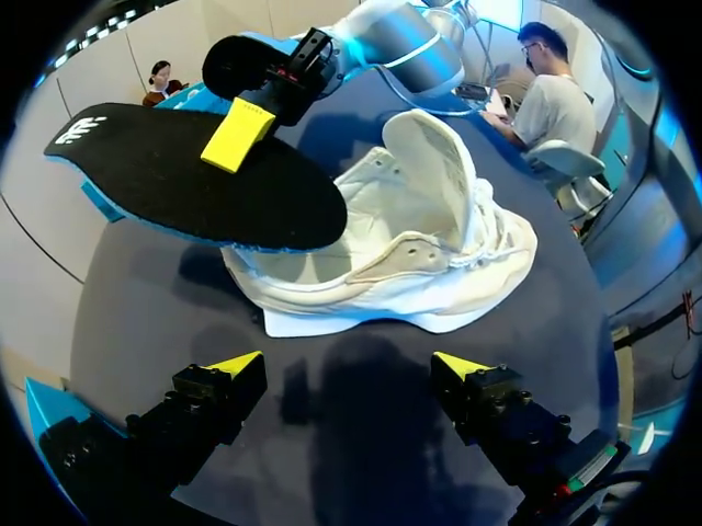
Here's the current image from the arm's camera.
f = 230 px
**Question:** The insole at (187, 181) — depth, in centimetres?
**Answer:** The insole at (187, 181) sits about 8.0 cm away.

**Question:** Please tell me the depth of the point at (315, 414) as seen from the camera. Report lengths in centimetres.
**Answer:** The point at (315, 414) sits about 16.9 cm away.

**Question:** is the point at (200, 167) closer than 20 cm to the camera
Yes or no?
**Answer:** yes

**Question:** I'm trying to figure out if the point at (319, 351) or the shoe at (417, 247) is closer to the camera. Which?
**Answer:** The shoe at (417, 247) is nearer the lens.

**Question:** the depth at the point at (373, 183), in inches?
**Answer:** Somewhere near 6.5 in.

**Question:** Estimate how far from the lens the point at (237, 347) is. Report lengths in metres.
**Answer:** 0.199 m from the camera.

